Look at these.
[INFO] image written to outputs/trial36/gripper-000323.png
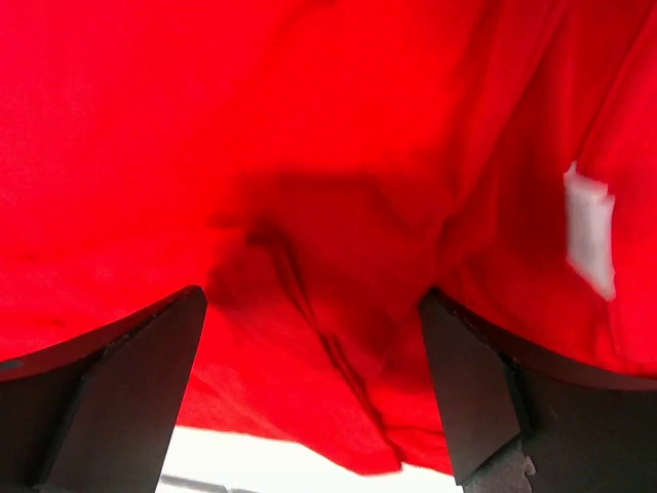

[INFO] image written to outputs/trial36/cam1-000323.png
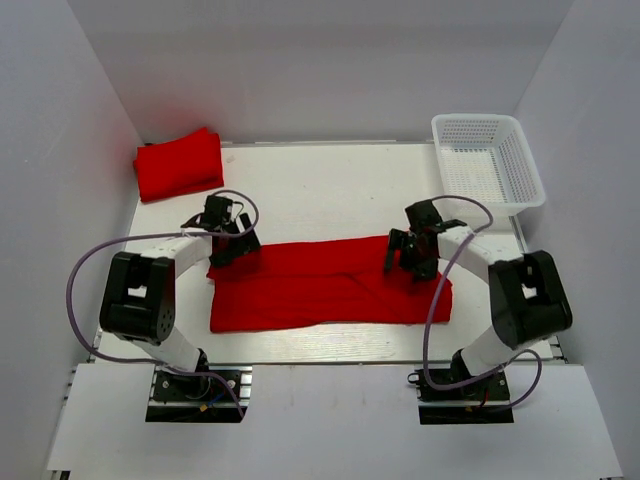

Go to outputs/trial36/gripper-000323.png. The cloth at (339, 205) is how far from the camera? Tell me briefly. That's 13.4 cm.
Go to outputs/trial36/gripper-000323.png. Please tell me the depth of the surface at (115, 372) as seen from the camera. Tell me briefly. Somewhere near 8.8 cm.
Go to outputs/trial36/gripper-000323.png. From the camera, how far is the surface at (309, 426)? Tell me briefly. The surface at (309, 426) sits about 20.0 cm away.
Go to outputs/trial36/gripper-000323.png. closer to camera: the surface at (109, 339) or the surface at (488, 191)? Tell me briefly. The surface at (109, 339) is nearer the lens.
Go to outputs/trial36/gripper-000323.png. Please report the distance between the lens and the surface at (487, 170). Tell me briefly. I'd say 11.8 cm.
